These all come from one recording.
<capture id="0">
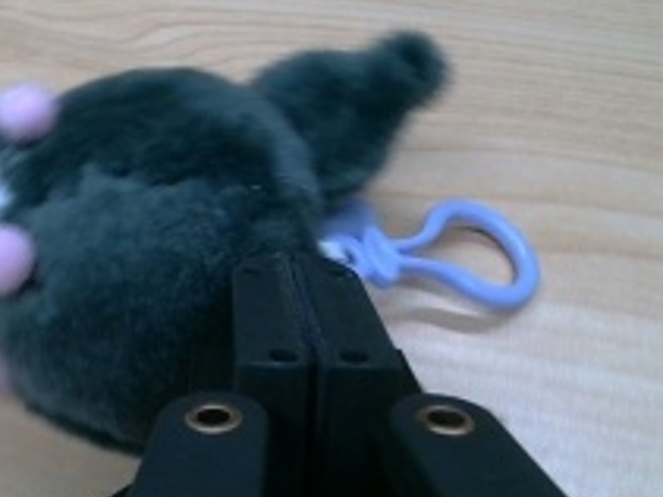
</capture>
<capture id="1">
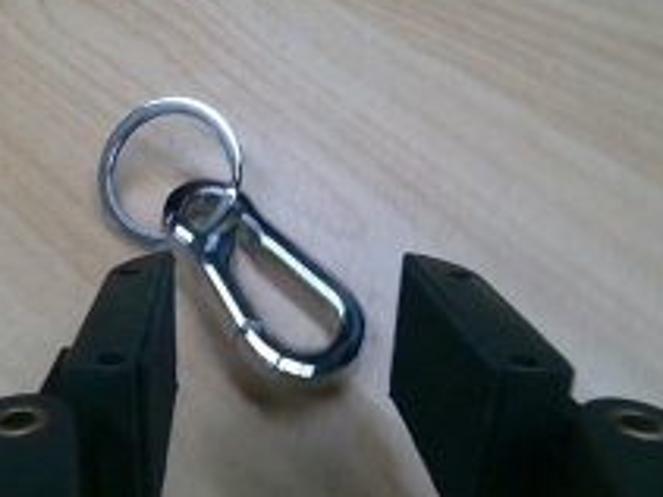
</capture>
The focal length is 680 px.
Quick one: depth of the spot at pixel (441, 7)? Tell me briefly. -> The camera is 0.171m from the spot at pixel (441, 7).
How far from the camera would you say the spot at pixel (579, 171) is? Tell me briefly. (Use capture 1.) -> Around 0.148m.
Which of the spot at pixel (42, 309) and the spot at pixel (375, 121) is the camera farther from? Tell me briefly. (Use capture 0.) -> Farther: the spot at pixel (375, 121)
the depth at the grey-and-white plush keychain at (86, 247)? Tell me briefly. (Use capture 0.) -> Somewhere near 0.110m.
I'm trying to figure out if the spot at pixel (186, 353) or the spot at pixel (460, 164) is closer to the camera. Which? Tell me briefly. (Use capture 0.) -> The spot at pixel (186, 353) is closer to the camera.
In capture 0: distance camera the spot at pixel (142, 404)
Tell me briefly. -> Estimated at 0.094m.
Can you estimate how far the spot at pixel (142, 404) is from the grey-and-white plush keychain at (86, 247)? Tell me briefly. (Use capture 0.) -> My estimate is 0.031m.
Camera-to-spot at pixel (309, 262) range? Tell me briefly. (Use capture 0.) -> 0.104m, roughly.
